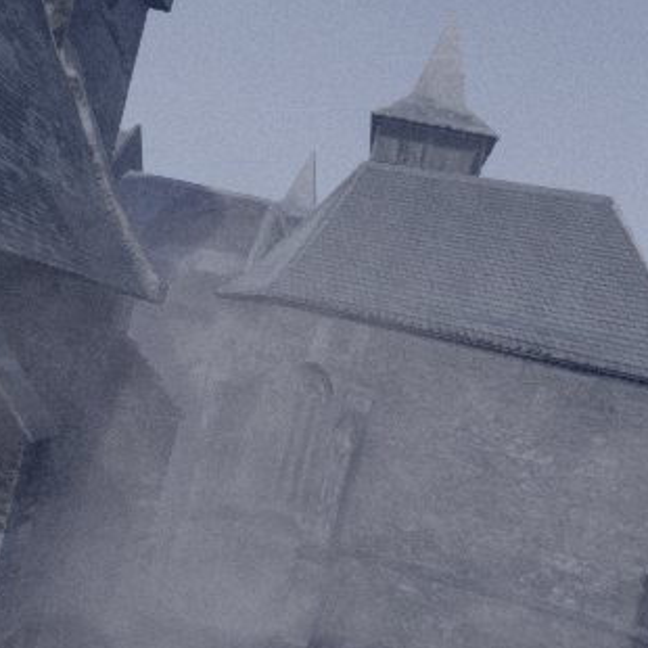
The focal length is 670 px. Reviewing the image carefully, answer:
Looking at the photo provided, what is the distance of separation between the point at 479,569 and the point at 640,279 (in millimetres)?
7732

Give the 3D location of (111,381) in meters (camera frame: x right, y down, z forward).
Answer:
(-3.92, 1.10, 12.30)

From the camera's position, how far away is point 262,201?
25289mm

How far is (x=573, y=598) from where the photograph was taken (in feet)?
45.5

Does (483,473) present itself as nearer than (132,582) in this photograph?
No

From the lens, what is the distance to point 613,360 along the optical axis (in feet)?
46.6

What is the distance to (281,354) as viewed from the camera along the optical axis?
1620cm

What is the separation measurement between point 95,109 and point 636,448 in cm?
1359

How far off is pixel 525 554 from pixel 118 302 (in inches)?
392

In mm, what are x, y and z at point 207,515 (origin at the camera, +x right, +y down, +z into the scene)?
(-2693, 4495, 15315)

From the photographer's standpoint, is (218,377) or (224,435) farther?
(218,377)

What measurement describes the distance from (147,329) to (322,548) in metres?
10.5

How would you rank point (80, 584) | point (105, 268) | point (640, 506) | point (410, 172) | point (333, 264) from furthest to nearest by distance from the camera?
point (410, 172)
point (333, 264)
point (640, 506)
point (80, 584)
point (105, 268)

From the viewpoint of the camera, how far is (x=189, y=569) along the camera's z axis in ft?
49.8

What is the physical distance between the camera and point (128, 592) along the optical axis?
12.7 meters

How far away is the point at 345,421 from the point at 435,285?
13.7ft

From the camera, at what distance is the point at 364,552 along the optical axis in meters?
15.0

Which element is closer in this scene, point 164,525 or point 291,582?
point 291,582

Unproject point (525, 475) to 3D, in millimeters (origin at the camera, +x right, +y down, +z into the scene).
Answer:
(4399, 3345, 14409)

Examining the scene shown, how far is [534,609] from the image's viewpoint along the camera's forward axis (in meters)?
13.9

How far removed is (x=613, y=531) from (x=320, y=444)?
661 cm

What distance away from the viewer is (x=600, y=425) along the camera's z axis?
14.1 meters

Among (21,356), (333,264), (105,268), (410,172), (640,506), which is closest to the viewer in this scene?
(21,356)
